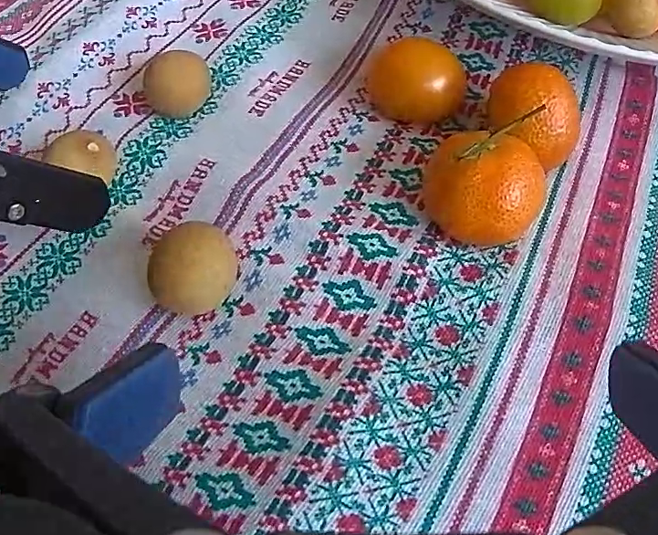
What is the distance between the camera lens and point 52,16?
0.957ft

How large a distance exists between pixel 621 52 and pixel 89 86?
207mm

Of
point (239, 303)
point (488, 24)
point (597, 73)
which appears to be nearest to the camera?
point (239, 303)

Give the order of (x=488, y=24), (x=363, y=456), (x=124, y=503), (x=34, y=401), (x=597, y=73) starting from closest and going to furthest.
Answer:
(x=124, y=503)
(x=34, y=401)
(x=363, y=456)
(x=597, y=73)
(x=488, y=24)

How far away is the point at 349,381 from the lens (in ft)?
0.600

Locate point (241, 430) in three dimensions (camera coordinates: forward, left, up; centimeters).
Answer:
(17.4, 2.3, -4.3)

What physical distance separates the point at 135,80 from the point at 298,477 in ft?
0.594

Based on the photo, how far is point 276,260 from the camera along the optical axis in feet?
0.689

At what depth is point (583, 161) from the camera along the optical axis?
23.4 centimetres

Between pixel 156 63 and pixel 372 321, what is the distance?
5.06 inches

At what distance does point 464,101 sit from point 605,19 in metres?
0.072

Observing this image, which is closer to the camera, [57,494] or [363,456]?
[57,494]

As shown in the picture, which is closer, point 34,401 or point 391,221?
point 34,401

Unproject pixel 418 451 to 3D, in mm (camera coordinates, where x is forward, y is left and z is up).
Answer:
(171, -22, -48)

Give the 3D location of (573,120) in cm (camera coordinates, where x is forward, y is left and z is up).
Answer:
(21.2, -8.1, 4.8)

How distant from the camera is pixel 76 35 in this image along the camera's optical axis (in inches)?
10.85

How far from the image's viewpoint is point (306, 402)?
0.179m

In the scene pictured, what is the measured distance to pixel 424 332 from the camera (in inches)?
7.73

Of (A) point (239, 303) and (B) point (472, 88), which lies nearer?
(A) point (239, 303)

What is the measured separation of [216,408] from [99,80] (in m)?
0.157

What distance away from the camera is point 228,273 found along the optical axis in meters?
0.192

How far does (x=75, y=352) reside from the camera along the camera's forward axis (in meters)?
0.192

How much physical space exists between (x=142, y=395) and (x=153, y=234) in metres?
0.116
